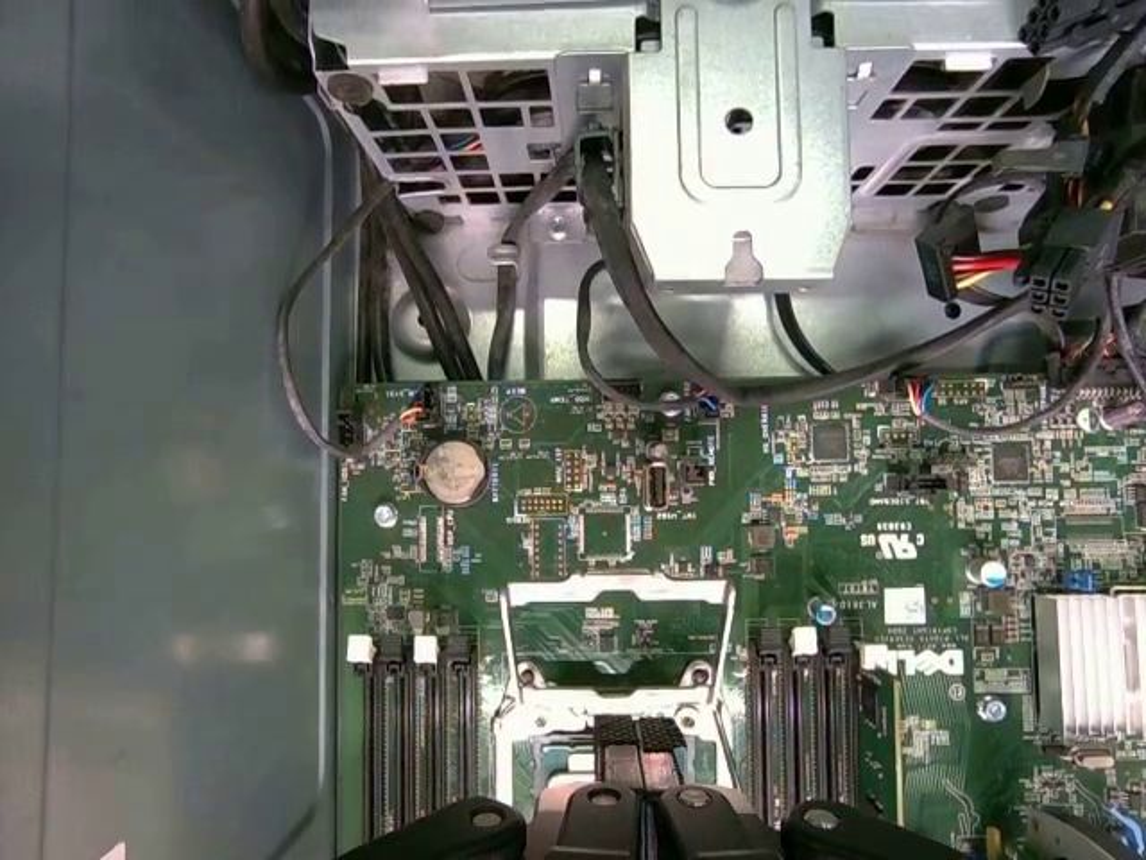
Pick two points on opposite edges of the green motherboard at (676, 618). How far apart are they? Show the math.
Real size ≈ 22.5 cm
Endpoints: (339, 615), (1034, 623)
Size in the image = √((1034 − 339)² + (623 − 615)²) = 695 px
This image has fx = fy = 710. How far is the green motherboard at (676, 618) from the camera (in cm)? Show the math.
Distance = focal length × real size ÷ size in the image = 710 × 22.5 ÷ 695 = 23.0 cm
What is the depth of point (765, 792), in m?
0.22
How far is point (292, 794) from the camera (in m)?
0.20
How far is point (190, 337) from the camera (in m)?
0.16
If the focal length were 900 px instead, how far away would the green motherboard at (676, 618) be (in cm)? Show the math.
Distance = focal length × real size ÷ size in the image = 900 × 22.5 ÷ 695 = 29.1 cm
